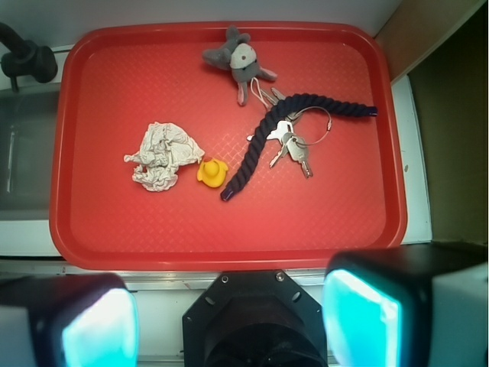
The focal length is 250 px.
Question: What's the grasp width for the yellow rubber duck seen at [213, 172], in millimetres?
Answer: 32 mm.

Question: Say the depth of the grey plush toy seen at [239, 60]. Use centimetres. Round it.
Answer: 28 cm.

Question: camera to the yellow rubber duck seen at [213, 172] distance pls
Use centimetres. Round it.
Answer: 28 cm.

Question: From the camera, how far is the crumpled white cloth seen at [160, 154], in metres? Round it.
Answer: 0.28 m.

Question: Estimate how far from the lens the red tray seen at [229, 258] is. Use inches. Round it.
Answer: 11 in.

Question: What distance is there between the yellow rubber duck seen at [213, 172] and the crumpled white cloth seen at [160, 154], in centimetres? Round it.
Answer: 6 cm.

